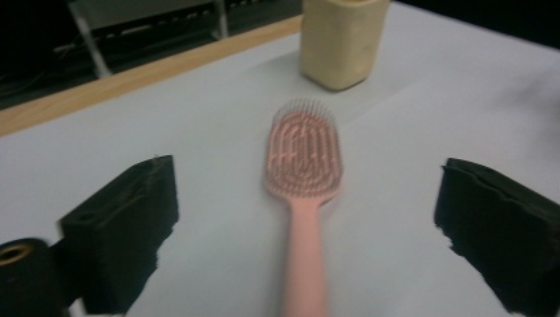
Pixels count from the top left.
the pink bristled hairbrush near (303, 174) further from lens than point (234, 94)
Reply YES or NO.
NO.
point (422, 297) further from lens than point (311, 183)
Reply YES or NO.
NO.
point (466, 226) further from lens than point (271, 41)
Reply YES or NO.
NO.
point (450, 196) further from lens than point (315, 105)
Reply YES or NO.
NO.
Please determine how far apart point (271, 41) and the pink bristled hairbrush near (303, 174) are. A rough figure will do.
I'd say 31 cm.
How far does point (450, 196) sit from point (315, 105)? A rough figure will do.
They're about 29 cm apart.
